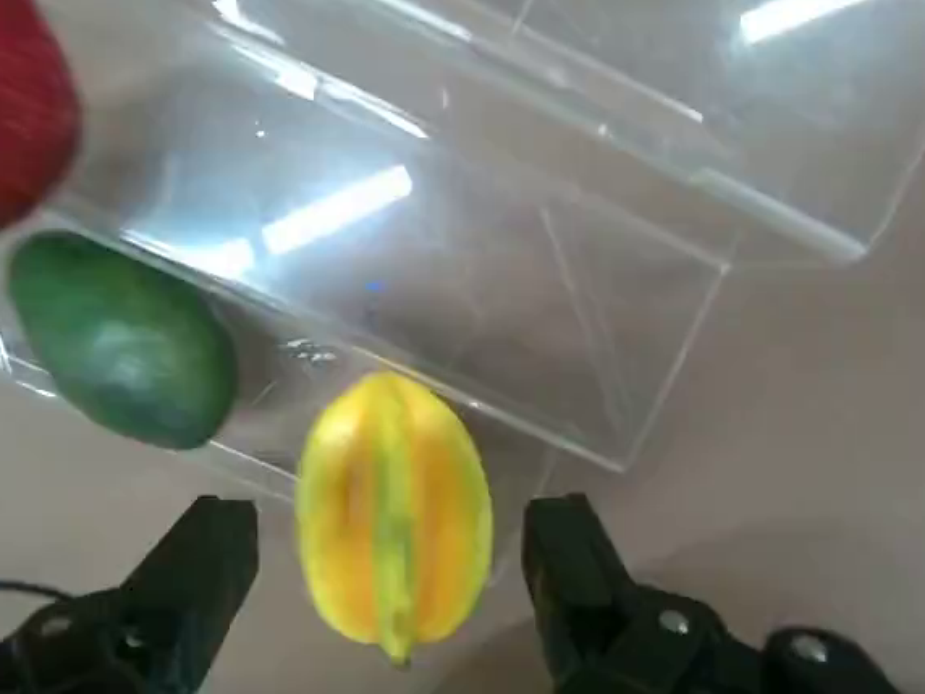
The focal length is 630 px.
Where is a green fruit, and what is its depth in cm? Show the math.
Pixel: (130, 342)
Endpoints: (10, 295), (235, 394)
Apparent size = sqrt((235 - 10)^2 + (394 - 295)^2) = 246 px
Physical size ≈ 8.4 cm
Depth = focal length * physical size / apparent size = 630 * 8.4 / 246 = 21.5 cm
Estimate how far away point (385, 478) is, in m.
0.212
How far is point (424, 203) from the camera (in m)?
0.287
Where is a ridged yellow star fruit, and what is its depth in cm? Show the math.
Pixel: (392, 484)
Endpoints: (394, 374), (394, 662)
Apparent size = 662 - 374 = 288 px
Physical size ≈ 10.1 cm
Depth = focal length * physical size / apparent size = 630 * 10.1 / 288 = 22.1 cm
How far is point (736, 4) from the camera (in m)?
0.287
